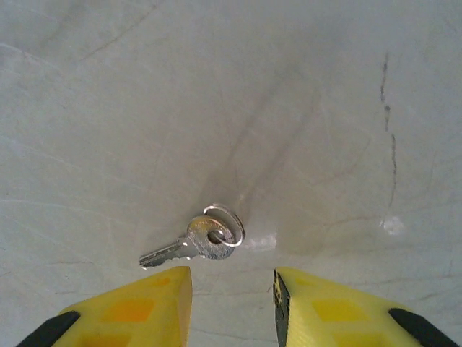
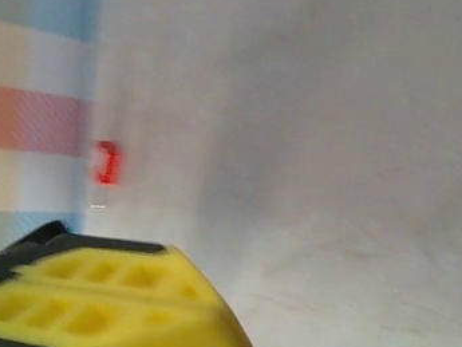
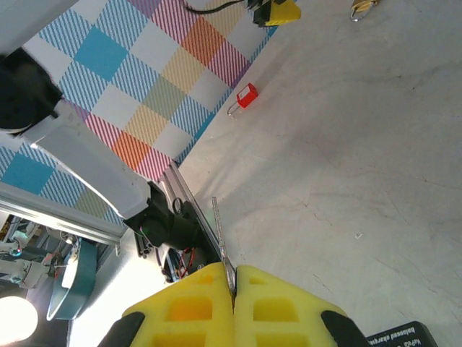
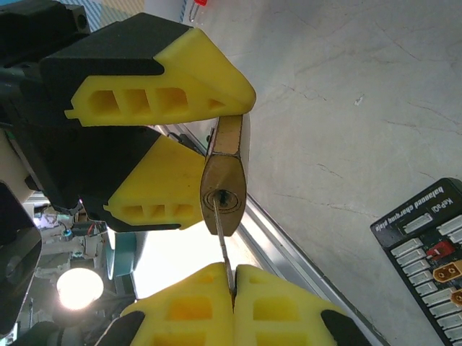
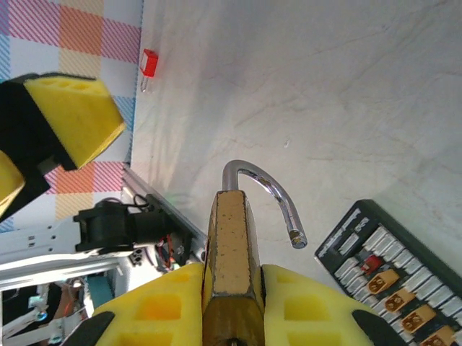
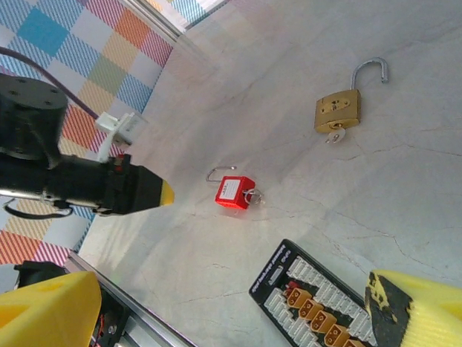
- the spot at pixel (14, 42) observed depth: 68.6 centimeters
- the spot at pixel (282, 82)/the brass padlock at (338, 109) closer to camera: The brass padlock at (338, 109)
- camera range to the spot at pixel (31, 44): 70.9 centimeters
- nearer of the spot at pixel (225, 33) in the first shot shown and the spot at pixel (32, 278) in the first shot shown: The spot at pixel (225, 33) in the first shot shown
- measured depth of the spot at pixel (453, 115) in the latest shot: 24.6 centimeters
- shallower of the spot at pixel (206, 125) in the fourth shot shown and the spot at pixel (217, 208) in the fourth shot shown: The spot at pixel (217, 208) in the fourth shot shown
